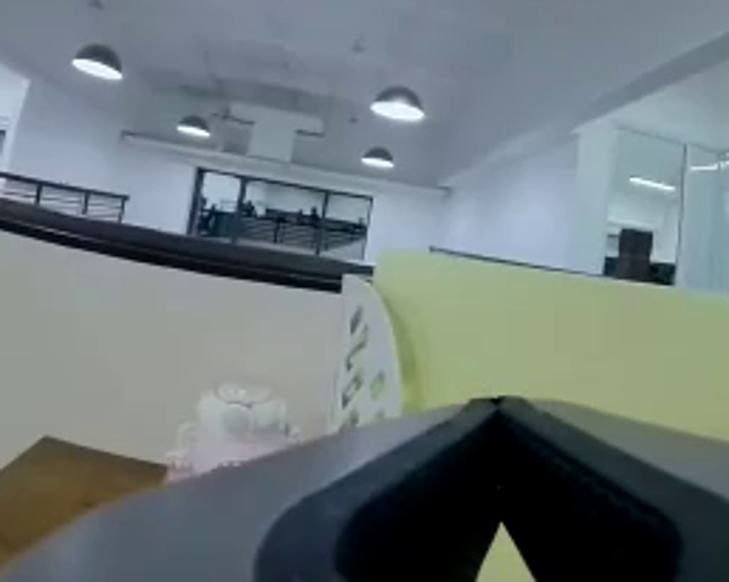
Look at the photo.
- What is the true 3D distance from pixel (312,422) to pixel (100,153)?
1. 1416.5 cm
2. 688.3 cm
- 2
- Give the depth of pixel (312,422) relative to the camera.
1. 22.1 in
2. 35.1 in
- 1
